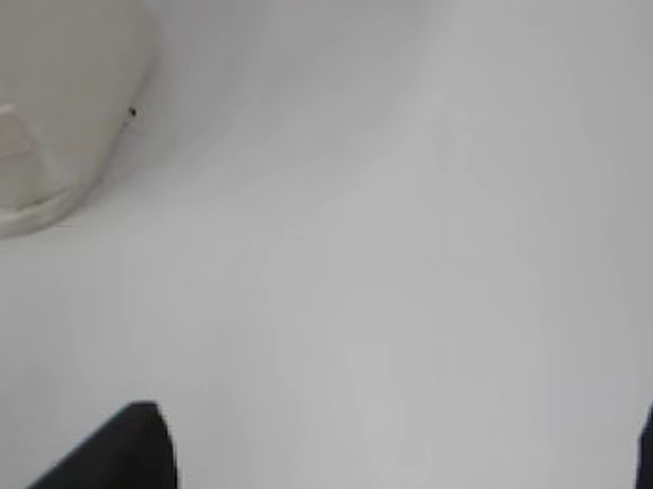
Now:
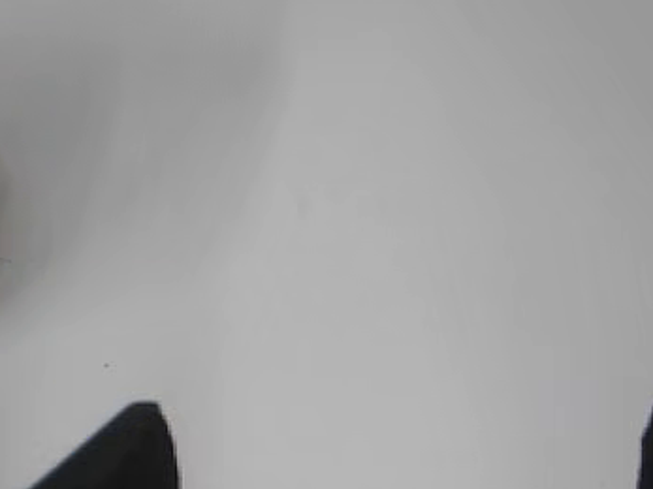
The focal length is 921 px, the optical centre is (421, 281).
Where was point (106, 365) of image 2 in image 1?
[228, 262]
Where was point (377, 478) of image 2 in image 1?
[477, 433]
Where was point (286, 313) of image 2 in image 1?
[414, 243]
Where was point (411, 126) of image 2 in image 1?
[576, 65]
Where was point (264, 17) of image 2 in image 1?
out of view
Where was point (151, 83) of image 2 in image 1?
out of view
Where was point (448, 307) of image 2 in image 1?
[582, 268]
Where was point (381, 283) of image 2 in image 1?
[515, 229]
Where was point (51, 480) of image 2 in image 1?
on the gripper
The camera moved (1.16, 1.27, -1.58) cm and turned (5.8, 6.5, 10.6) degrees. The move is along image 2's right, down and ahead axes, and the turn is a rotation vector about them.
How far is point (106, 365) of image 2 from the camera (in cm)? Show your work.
In image 1: (228, 262)
Lens distortion: small
Corrected for the turn = (228, 262) rotated by (-5.8, -6.5, -10.6) degrees = (124, 403)
Shift in y = 403 - 365 = 38 px
Pixels from centre = 403 - 281 = 122 px
Depth = (focal length · move down - pixels from centre · move ahead) / shift = (921 · 1.27 - 122 · (-1.58)) / 38 = (1169.67 - (-192.76)) / 38 = 1362.43 / 38 = 35.9 cm
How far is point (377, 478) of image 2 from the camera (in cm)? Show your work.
In image 1: (477, 433)
Lens distortion: small
Corrected for the turn = (477, 433) rotated by (-5.8, -6.5, -10.6) degrees = (409, 526)
Shift in y = 526 - 478 = 48 px
Pixels from centre = 526 - 281 = 245 px
Depth = (focal length · move down - pixels from centre · move ahead) / shift = (921 · 1.27 - 245 · (-1.58)) / 48 = (1169.67 - (-387.1)) / 48 = 1556.77 / 48 = 32.4 cm
